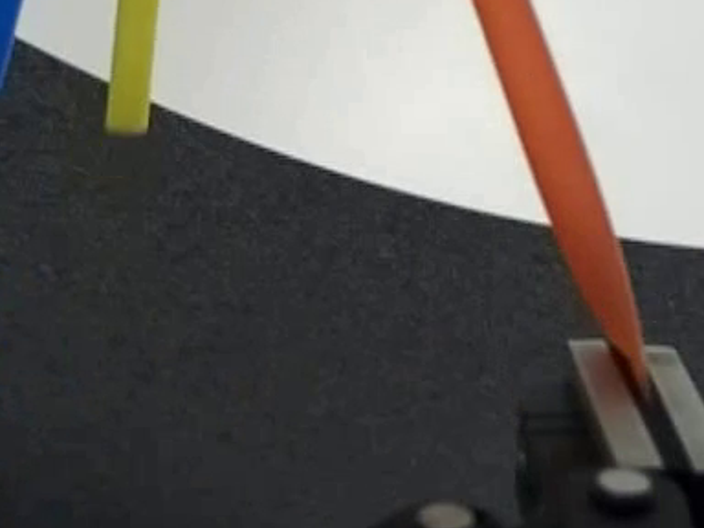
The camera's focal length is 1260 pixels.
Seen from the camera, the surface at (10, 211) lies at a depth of 1956 millimetres.
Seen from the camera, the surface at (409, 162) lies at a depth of 601 millimetres.
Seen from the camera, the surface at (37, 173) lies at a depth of 1869 millimetres.
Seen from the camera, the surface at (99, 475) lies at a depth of 2724 millimetres.
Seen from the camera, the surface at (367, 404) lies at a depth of 2334 millimetres.
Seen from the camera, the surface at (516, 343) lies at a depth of 2119 millimetres.
